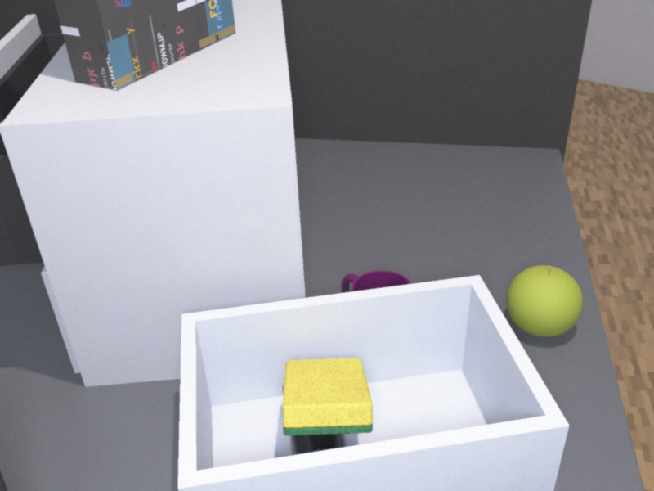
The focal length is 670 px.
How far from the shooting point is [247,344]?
671mm

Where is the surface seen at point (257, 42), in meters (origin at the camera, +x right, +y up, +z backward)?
(-0.076, 0.222, -0.739)

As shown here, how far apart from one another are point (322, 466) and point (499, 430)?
0.139m

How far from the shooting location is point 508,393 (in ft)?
1.997

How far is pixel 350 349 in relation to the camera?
0.698m

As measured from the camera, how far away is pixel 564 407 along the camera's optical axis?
694mm

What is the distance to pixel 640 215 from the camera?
218.5cm

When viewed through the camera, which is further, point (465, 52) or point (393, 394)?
point (465, 52)

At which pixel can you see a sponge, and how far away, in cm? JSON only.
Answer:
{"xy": [326, 398], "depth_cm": 56.7}

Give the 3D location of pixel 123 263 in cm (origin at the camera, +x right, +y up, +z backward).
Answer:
(-19.9, -1.7, -65.8)

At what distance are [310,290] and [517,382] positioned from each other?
347 millimetres

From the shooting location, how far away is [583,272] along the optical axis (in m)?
0.882

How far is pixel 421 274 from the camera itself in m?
0.892

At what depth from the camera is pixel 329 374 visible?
0.622 metres

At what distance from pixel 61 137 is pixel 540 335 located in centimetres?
53.9

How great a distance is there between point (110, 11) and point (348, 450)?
42.8 cm

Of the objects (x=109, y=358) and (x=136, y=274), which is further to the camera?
(x=109, y=358)

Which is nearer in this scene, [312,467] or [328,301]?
[312,467]
